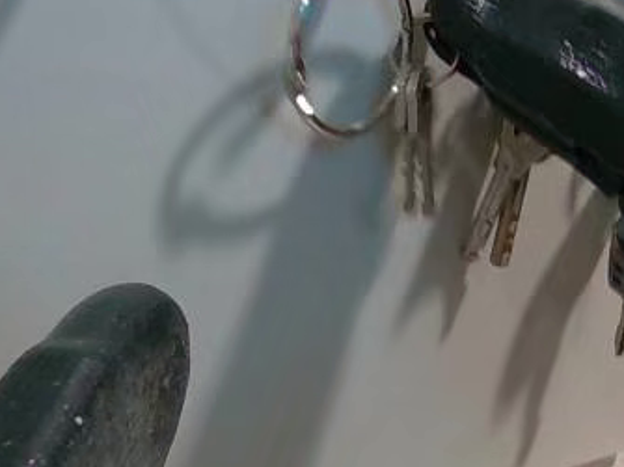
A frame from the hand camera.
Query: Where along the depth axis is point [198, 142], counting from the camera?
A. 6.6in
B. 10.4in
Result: A
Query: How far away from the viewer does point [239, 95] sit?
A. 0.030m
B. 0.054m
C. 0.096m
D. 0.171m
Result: D
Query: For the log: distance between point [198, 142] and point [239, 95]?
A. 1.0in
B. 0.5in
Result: B
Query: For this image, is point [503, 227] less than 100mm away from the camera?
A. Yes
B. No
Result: B
